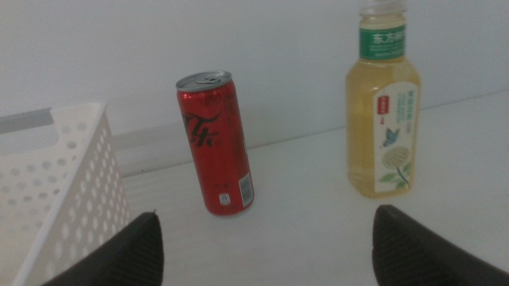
Query: If you stood in front of the camera facing into its lens, which hand would be on the side of the yellow tea bottle at (382, 78): left or right?
Result: Left.
Query: Should a centred tool travel towards or away from the right side of the frame to grab the yellow tea bottle at (382, 78)?
Result: Towards.
